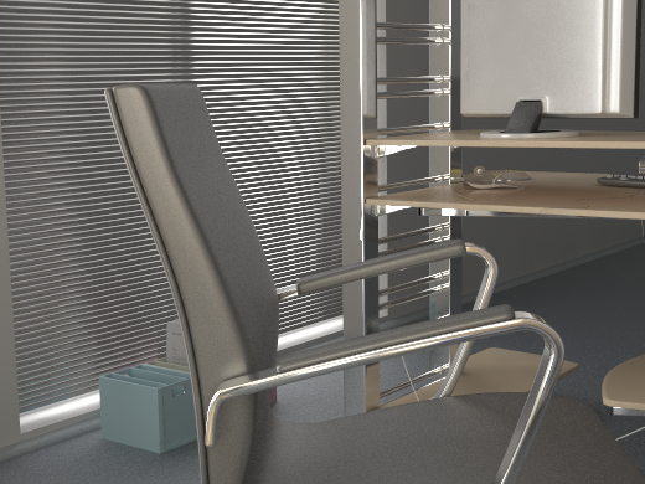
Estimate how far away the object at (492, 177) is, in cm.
311.1
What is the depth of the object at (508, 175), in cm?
337.5
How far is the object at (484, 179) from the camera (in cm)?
321.7
